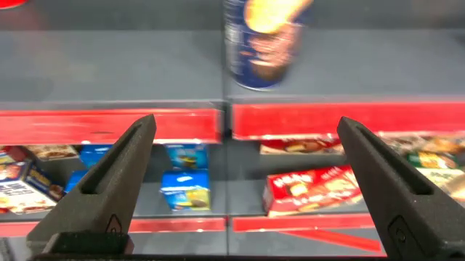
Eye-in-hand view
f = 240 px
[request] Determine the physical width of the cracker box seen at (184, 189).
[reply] 9.5 centimetres
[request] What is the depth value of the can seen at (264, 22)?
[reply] 20.6 centimetres
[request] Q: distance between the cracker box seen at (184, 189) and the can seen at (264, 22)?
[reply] 36.2 centimetres
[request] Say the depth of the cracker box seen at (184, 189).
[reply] 47.3 centimetres
